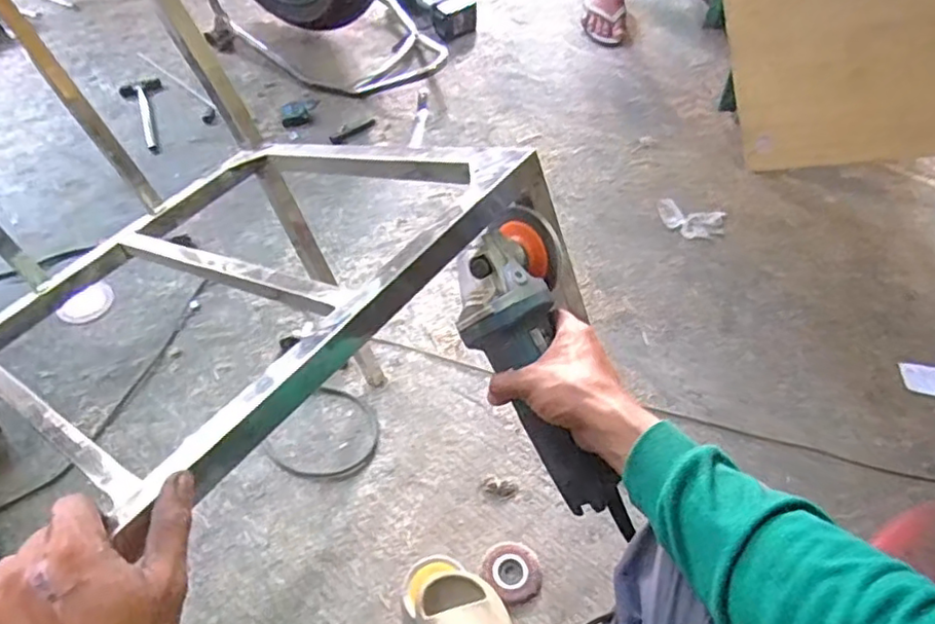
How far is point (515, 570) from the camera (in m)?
0.957
